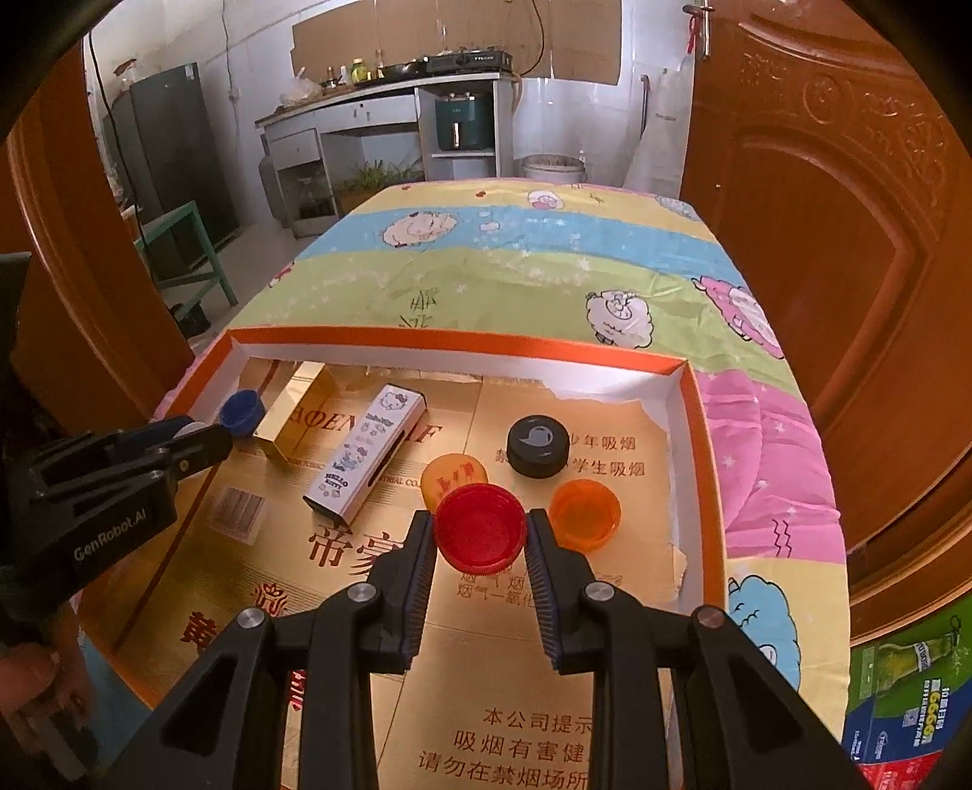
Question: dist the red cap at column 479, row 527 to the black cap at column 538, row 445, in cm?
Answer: Somewhere around 6.4cm.

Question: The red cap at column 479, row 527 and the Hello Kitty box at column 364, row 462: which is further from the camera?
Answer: The Hello Kitty box is further away.

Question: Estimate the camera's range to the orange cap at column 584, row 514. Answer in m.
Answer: It's about 0.148m away.

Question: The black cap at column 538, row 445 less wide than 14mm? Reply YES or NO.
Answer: NO.

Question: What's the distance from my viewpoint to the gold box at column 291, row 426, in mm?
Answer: Approximately 183mm.

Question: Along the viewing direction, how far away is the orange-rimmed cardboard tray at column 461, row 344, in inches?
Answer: The orange-rimmed cardboard tray at column 461, row 344 sits about 7.8in away.

